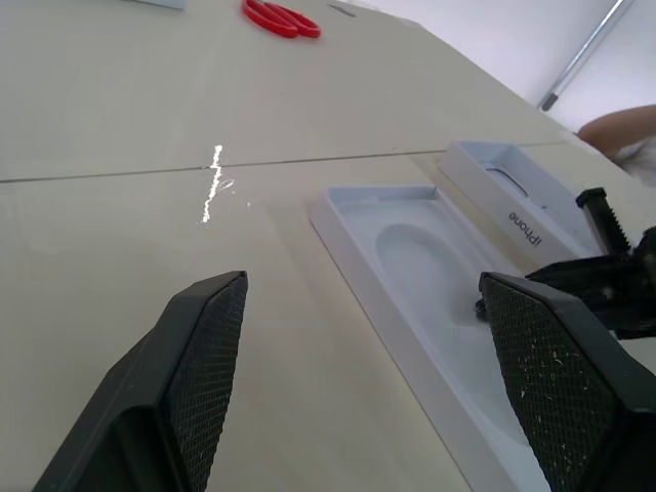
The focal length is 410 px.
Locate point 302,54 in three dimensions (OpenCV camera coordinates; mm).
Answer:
(-27, -201, 422)

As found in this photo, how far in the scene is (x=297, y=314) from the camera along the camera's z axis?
0.179m

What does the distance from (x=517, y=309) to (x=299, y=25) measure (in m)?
0.460

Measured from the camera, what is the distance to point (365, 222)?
0.246m

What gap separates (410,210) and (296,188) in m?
0.081

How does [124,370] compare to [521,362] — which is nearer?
[124,370]

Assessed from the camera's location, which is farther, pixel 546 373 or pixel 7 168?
pixel 7 168

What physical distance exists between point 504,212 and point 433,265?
0.363 ft

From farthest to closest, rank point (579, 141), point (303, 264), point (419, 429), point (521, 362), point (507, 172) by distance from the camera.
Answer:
point (579, 141) > point (507, 172) > point (303, 264) > point (419, 429) > point (521, 362)

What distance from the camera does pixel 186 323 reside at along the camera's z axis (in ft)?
0.227

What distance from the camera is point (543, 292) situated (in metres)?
0.080

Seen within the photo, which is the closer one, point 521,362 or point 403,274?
point 521,362

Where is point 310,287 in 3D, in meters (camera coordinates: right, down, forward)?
(-0.009, 0.020, 0.193)

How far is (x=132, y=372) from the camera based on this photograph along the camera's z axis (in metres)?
0.061

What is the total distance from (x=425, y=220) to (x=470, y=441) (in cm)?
15.0

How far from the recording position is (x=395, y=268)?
22.6 cm

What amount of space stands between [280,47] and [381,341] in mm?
345

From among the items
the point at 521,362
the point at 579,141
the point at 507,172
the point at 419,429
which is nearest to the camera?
the point at 521,362

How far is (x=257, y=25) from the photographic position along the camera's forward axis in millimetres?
438

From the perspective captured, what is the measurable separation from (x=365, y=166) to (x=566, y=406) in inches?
9.88

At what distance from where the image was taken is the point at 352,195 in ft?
0.820

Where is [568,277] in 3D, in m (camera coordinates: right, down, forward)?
(0.114, 0.015, 0.191)

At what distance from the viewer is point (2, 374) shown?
11.9 centimetres
